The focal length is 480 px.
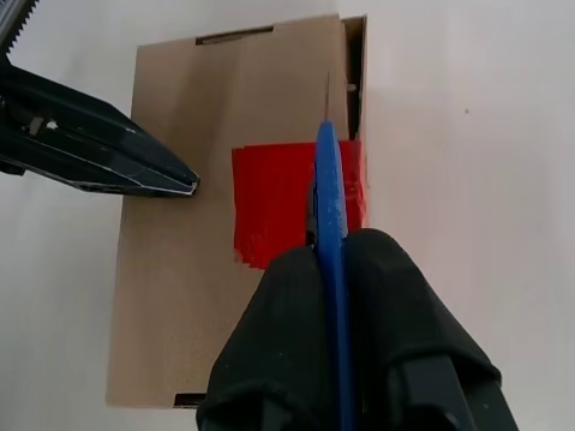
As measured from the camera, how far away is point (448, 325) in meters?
0.061

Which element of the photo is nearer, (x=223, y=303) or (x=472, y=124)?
(x=223, y=303)

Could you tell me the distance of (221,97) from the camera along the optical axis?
0.170 meters

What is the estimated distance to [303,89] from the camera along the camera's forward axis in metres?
0.161

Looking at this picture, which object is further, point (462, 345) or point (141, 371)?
point (141, 371)

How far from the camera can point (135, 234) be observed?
6.44 inches

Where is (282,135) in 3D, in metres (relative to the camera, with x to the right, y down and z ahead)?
(-0.001, -0.027, 0.158)

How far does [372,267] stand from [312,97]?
0.098m

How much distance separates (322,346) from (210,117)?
0.406 ft

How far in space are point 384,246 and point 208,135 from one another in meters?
0.105

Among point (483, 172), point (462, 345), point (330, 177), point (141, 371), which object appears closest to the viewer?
point (462, 345)

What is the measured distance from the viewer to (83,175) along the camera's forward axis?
160 mm

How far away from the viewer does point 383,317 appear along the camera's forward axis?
63 mm

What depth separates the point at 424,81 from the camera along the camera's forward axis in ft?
0.811

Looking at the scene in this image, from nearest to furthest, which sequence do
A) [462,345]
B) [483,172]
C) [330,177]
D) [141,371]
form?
[462,345], [330,177], [141,371], [483,172]

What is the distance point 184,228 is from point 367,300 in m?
0.102

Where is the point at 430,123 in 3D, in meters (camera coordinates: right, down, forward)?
(0.073, -0.047, 0.239)

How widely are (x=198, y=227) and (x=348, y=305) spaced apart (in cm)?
9.1

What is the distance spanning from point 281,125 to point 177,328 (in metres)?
0.073

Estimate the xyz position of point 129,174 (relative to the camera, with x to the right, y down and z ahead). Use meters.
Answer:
(-0.052, -0.013, 0.158)

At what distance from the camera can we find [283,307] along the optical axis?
0.066m

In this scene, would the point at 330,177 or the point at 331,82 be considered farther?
the point at 331,82

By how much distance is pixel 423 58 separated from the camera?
25.2cm
